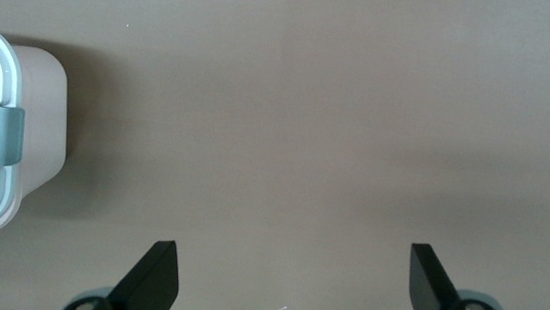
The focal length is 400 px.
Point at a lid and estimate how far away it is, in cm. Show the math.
Location: (8, 113)
Endpoints: (9, 44), (9, 221)
Size in pixels = 221 - 44 = 177 px
True size ≈ 20.1 cm
Distance from the camera = focal length * true size / size in pixels = 400 * 20.1 / 177 = 45.4 cm
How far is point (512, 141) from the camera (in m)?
0.602
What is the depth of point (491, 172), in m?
0.609
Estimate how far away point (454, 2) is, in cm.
56.8
